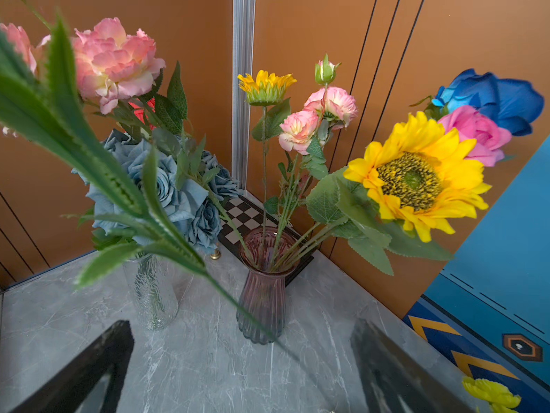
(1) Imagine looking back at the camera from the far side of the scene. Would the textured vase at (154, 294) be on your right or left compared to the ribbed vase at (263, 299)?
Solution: Right.
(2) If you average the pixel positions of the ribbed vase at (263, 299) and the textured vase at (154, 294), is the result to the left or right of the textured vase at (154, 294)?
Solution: Right.
